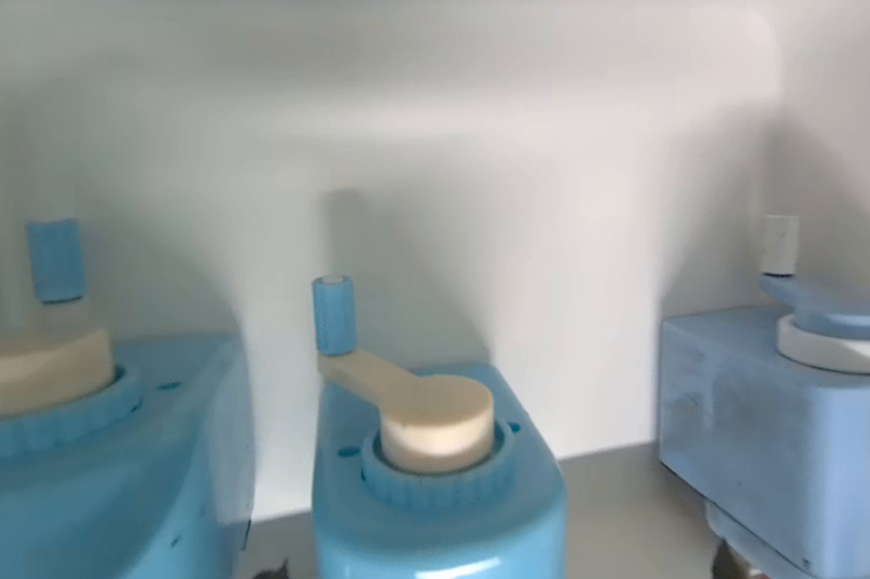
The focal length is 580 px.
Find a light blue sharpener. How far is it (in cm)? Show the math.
Location: (441, 551)
Opposite edges: (314, 529), (564, 530)
Span in pixels = sqrt((564 - 314)**2 + (530 - 529)**2) = 250 px
True span ~ 5.2 cm
Depth = focal length * true span / span in pixels = 580 * 5.2 / 250 = 12.1 cm
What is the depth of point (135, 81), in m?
0.158
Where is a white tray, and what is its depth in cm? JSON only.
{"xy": [499, 118], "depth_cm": 18.8}
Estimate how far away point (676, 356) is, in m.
0.205
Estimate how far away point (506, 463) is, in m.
0.129
